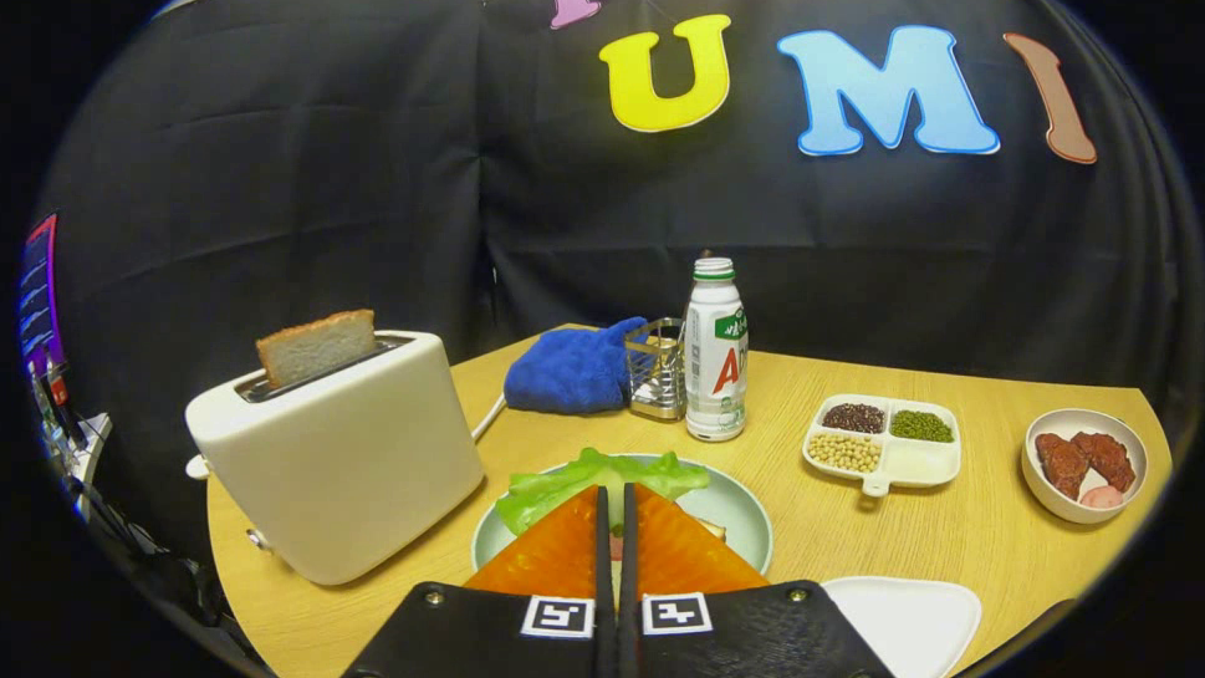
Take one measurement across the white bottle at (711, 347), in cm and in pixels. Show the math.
Real size ≈ 6.3 cm
Edges: (683, 347), (747, 347)
Size in the image = 747 - 683 = 64 px
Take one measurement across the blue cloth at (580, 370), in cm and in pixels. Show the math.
Real size ≈ 16.0 cm
Edges: (504, 382), (627, 363)
Size in the image = sqrt((627 - 504)^2 + (382 - 363)^2) = 124 px
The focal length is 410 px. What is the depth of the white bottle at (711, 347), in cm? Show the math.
Distance from the camera = focal length * real size / size in the image = 410 * 6.3 / 64 = 40.4 cm
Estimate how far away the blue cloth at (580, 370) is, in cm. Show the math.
Distance from the camera = focal length * real size / size in the image = 410 * 16.0 / 124 = 52.9 cm
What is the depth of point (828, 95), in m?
0.505
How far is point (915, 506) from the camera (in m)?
0.229
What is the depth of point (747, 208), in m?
0.664
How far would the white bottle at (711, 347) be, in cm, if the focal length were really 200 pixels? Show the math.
Distance from the camera = focal length * real size / size in the image = 200 * 6.3 / 64 = 19.7 cm
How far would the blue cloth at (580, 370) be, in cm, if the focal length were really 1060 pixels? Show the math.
Distance from the camera = focal length * real size / size in the image = 1060 * 16.0 / 124 = 136.8 cm
